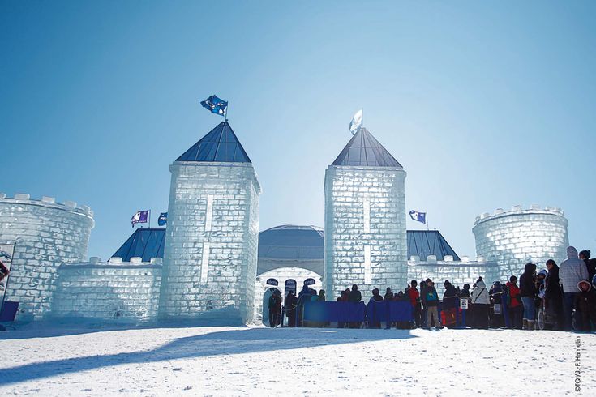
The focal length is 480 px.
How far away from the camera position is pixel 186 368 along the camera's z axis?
5.88 meters

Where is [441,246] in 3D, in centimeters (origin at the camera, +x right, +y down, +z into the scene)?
(850, 286, 2825)

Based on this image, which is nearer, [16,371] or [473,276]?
[16,371]

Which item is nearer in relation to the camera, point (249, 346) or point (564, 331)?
point (249, 346)

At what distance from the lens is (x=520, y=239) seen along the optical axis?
22656 mm

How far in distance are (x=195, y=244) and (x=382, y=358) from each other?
15024 mm

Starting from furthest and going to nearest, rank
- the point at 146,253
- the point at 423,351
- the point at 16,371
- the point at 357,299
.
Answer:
1. the point at 146,253
2. the point at 357,299
3. the point at 423,351
4. the point at 16,371

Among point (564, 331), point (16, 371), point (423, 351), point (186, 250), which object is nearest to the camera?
point (16, 371)

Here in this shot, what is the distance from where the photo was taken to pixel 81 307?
854 inches

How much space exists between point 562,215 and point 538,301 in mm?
13656

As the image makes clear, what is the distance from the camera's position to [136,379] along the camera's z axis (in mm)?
5137

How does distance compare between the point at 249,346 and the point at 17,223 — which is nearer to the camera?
the point at 249,346

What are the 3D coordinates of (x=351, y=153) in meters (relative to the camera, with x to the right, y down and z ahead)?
(2.54, -2.13, 22.62)

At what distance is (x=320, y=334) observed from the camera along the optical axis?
10.7 metres

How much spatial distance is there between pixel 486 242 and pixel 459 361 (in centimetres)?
1969

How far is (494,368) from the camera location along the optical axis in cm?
552

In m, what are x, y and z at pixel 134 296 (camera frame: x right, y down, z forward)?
(-7.50, 4.51, 21.84)

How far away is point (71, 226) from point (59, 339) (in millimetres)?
14046

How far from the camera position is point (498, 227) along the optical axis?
23641 millimetres

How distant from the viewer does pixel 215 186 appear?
21.3 meters

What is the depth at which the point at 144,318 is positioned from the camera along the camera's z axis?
853 inches

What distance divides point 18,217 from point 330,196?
14.6 metres

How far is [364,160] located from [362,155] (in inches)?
11.2
